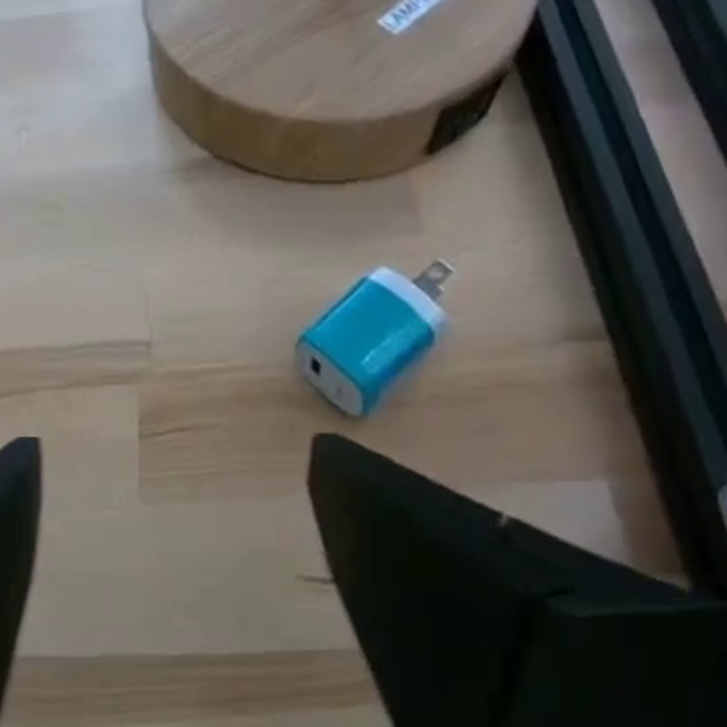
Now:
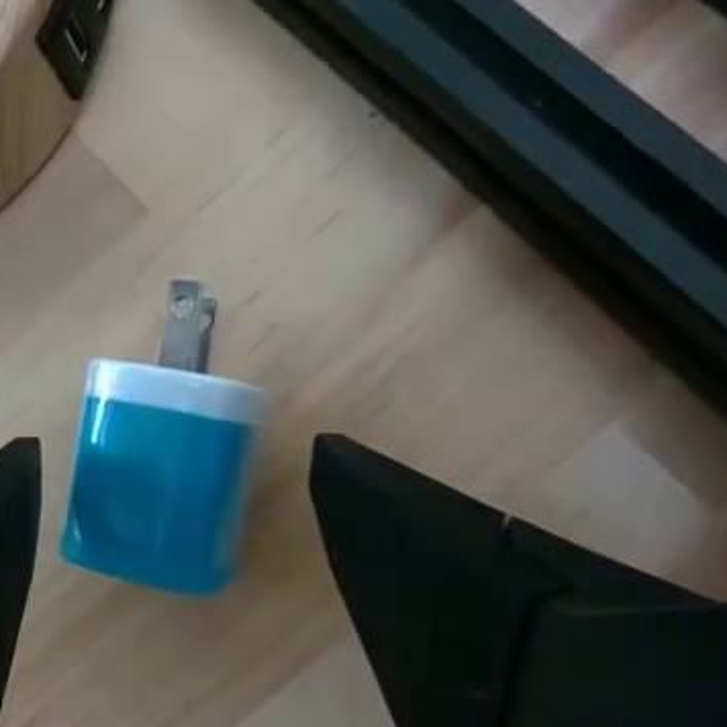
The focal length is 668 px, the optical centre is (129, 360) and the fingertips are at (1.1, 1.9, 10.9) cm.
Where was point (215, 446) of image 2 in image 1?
[415, 335]
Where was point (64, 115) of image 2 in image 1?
[413, 158]
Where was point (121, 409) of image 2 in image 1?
[381, 290]
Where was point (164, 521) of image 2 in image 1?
[373, 353]
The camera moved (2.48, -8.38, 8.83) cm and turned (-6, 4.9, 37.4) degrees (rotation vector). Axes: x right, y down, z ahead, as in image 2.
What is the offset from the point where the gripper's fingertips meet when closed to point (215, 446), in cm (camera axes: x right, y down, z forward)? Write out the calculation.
In image 1: (415, 335)
Lens distortion: small
With the camera's turn undone = (415, 335) rotated by (6, -4.9, -37.4) degrees = (264, 120)
Shift in y = 120 - 446 = -326 px
Pixels from centre = 120 - 360 = -240 px
Depth = (focal length × move down - pixels from centre × move ahead) / shift = (668 × (-8.38) - (-240) × 8.83) / (-326) = (-5597.84 - (-2119.2)) / (-326) = -3478.64 / (-326) = 10.7 cm
Right of the camera = (x - centre x) × depth / focal length = (215 - 129) × 10.7 / 668 = 1.4 cm
Down from the camera = (y - centre y) × depth / focal length = (446 - 360) × 10.7 / 668 = 1.4 cm
From the fingertips = (right, down, depth) - fingertips = (1.4, 1.4, 10.7) - (1.1, 1.9, 10.9) = (0.3, -0.5, -0.2) cm
If I closed now, would that point be between the fingertips? yes
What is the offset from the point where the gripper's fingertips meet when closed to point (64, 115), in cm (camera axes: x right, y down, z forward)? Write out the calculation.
In image 1: (413, 158)
Lens distortion: small
With the camera's turn undone = (413, 158) rotated by (6, -4.9, -37.4) degrees = (158, -30)
Shift in y = -30 - 115 = -145 px
Pixels from centre = -30 - 360 = -390 px
Depth = (focal length × move down - pixels from centre × move ahead) / shift = (668 × (-8.38) - (-390) × 8.83) / (-145) = (-5597.84 - (-3443.7)) / (-145) = -2154.14 / (-145) = 14.9 cm
Right of the camera = (x - centre x) × depth / focal length = (64 - 129) × 14.9 / 668 = -1.4 cm
Down from the camera = (y - centre y) × depth / focal length = (115 - 360) × 14.9 / 668 = -5.5 cm
From the fingertips = (right, down, depth) - fingertips = (-1.4, -5.5, 14.9) - (1.1, 1.9, 10.9) = (-2.5, -7.4, 4.0) cm
If I closed now, would that point be between the fingertips? no
